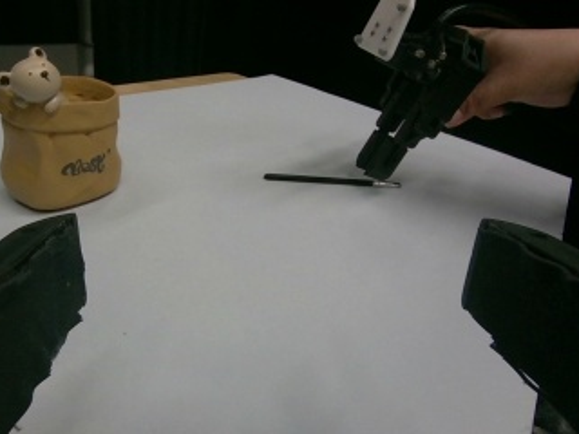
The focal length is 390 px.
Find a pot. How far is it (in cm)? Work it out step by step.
Location: (60, 149)
Endpoints: (2, 131), (115, 125)
Apparent span = √((115 - 2)² + (131 - 125)²) = 113 px
True span ≈ 7.3 cm
Distance = focal length × true span / apparent span = 390 × 7.3 / 113 = 25.2 cm
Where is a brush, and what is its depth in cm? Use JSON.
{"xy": [332, 179], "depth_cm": 38.9}
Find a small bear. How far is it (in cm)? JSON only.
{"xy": [35, 80], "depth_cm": 22.6}
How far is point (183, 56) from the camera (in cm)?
219.9
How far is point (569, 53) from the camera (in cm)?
30.6
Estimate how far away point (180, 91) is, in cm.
57.2
